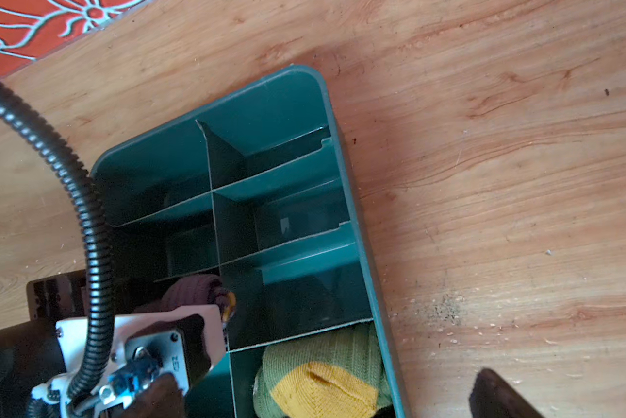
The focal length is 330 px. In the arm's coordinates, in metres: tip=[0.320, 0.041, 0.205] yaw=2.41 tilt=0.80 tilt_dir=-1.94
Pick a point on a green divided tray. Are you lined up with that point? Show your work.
Green divided tray: at (227, 191)
Spot straight below the gripper: (384, 341)
Offset right in the picture ≈ -0.132 m
Offset up in the picture ≈ 0.106 m
Picture right, in the arm's axes = (cos(yaw), sin(yaw)) = (cos(2.41), sin(2.41)) = (-0.744, 0.668)
Picture up, in the arm's axes = (-sin(yaw), cos(yaw)) = (-0.668, -0.744)
Move = offset right * picture right + offset up * picture up = -0.132 * (-0.744, 0.668) + 0.106 * (-0.668, -0.744) = (0.027, -0.167) m
Goal = tip + move = (0.320, 0.041) + (0.027, -0.167) = (0.347, -0.126) m
Length of the move = sqrt(0.027^2 + (-0.167)^2) = 0.169 m
Lined up (within 0.02 m)? 0.169 >= 0.02, so no
